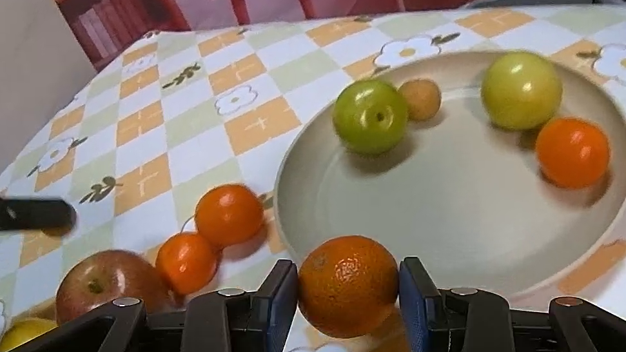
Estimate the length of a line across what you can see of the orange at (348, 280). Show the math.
Physical size ≈ 3.2 cm
Opposite edges: (348, 236), (348, 338)
Size in pixels = 338 - 236 = 102 px
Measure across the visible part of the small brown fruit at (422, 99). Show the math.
Physical size ≈ 2.7 cm
Opposite edges: (414, 78), (430, 118)
Size in pixels = √((430 - 414)² + (118 - 78)²) = 43 px
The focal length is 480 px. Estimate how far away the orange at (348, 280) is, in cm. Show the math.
Depth = focal length · physical size / size in pixels = 480 · 3.2 / 102 = 15.1 cm
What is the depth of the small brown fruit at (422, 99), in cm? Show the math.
Depth = focal length · physical size / size in pixels = 480 · 2.7 / 43 = 30.1 cm
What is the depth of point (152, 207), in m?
0.341
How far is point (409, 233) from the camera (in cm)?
24.6
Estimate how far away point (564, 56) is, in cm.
32.7
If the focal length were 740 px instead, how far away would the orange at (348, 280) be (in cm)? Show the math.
Depth = focal length · physical size / size in pixels = 740 · 3.2 / 102 = 23.2 cm
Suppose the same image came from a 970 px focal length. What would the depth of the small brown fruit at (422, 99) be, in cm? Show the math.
Depth = focal length · physical size / size in pixels = 970 · 2.7 / 43 = 60.9 cm
